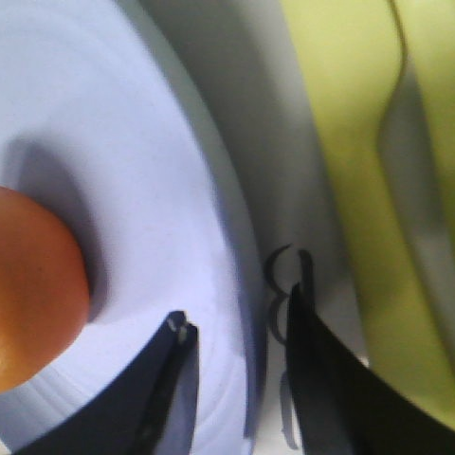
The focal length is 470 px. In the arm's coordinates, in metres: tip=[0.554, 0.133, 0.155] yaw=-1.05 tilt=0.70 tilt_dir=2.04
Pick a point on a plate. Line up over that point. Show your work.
Plate: at (65, 103)
Going straight down, the gripper lands at: (252, 337)
Gap right in the picture ≈ -0.082 m
Gap up in the picture ≈ 0.055 m
Picture right, in the arm's axes = (cos(yaw), sin(yaw)) = (cos(-1.05), sin(-1.05)) = (0.498, -0.867)
Picture up, in the arm's axes = (-sin(yaw), cos(yaw)) = (0.867, 0.498)
Move = gap right · picture right + gap up · picture up = -0.082 · (0.498, -0.867) + 0.055 · (0.867, 0.498) = (0.007, 0.098) m
Target = tip + move = (0.554, 0.133) + (0.007, 0.098) = (0.561, 0.231) m
Length of the move = √(0.007² + 0.098²) = 0.098 m
Lined up already (within 0.02 m)? 0.098 ≥ 0.02, so no
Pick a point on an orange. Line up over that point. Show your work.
Orange: at (10, 296)
Going straight down, the gripper lands at: (252, 337)
Gap right in the picture ≈ -0.066 m
Gap up in the picture ≈ 0.003 m
Picture right, in the arm's axes = (cos(yaw), sin(yaw)) = (cos(-1.05), sin(-1.05)) = (0.498, -0.867)
Picture up, in the arm's axes = (-sin(yaw), cos(yaw)) = (0.867, 0.498)
Move = gap right · picture right + gap up · picture up = -0.066 · (0.498, -0.867) + 0.003 · (0.867, 0.498) = (-0.030, 0.059) m
Target = tip + move = (0.554, 0.133) + (-0.030, 0.059) = (0.524, 0.192) m
Length of the move = √((-0.030)² + 0.059²) = 0.066 m
Lined up already (within 0.02 m)? 0.066 ≥ 0.02, so no
